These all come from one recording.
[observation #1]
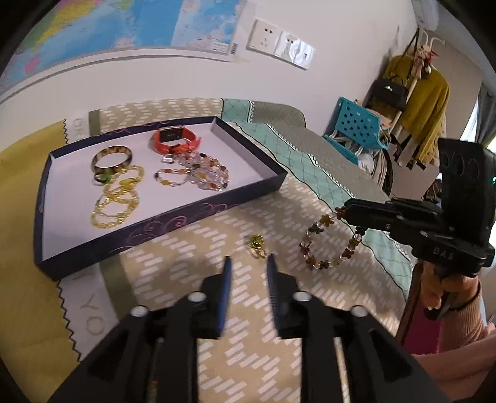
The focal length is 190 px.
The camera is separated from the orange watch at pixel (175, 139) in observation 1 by 0.28 m.
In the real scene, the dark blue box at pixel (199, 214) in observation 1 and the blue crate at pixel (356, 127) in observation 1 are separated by 0.84 m, point to point.
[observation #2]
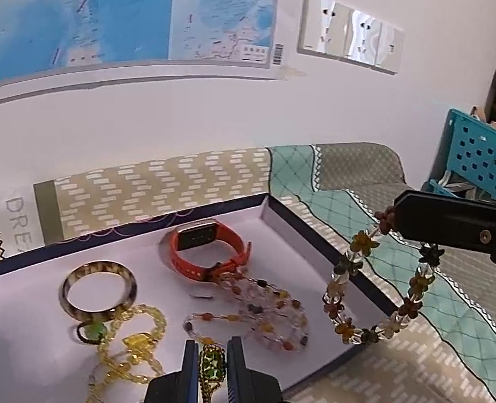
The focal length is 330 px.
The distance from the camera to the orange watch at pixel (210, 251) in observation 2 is 0.30 m.
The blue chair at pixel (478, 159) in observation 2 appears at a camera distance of 0.72 m.
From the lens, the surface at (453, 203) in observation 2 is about 0.12 m away.
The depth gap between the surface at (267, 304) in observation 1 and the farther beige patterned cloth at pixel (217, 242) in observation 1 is 0.03 m.
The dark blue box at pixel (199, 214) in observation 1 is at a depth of 0.18 m.
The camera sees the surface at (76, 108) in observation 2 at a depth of 0.29 m.
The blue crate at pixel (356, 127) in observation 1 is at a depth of 0.70 m.
